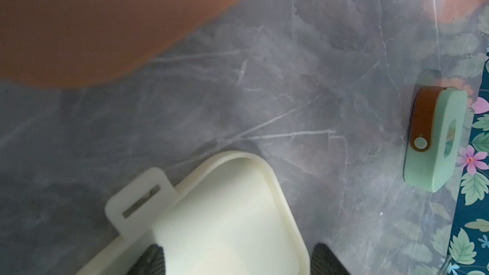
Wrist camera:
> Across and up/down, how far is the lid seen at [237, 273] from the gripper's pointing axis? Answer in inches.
0.1 inches to the left and 1.6 inches down.
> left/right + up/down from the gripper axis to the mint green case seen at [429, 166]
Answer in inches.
7.8 inches to the right and 3.2 inches down.
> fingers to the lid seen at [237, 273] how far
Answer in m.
~0.044 metres.
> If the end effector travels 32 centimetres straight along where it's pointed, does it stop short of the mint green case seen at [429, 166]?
No.
